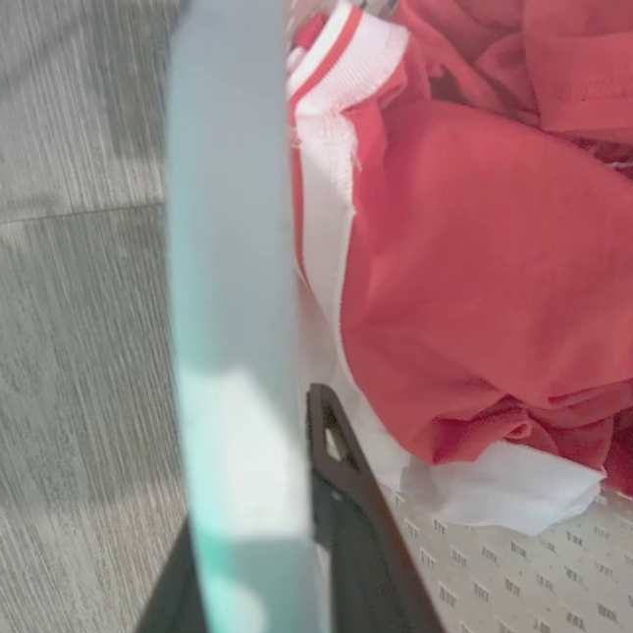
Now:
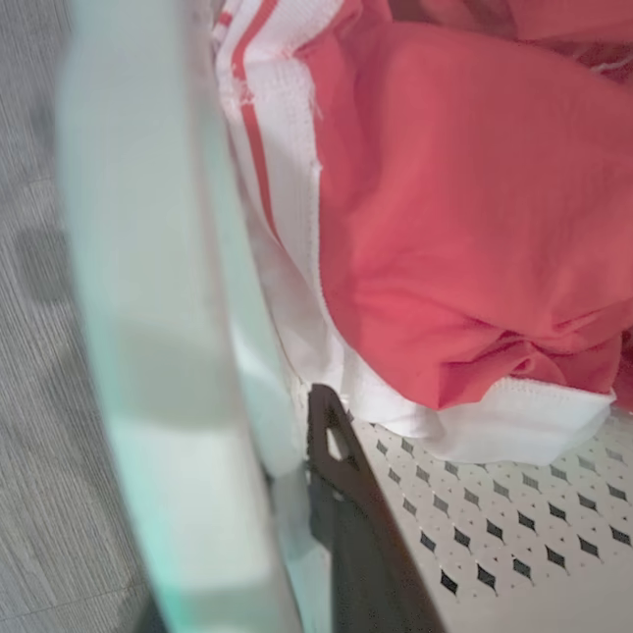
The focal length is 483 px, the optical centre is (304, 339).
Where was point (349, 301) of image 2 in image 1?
moved
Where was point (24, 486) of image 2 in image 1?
out of view
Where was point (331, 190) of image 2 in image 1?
moved
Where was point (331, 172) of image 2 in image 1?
moved
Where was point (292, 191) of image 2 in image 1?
moved
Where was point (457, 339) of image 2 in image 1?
moved
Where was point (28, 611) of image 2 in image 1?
out of view
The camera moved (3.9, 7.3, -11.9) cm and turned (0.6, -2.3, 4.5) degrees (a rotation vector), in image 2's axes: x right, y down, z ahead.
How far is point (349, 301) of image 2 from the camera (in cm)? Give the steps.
Match in image 1: it moved, so can't triangulate
Depth by eye ≈ 14.6 cm
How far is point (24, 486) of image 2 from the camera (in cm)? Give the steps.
Match in image 1: out of view, so can't triangulate
Depth by eye ≈ 36.5 cm
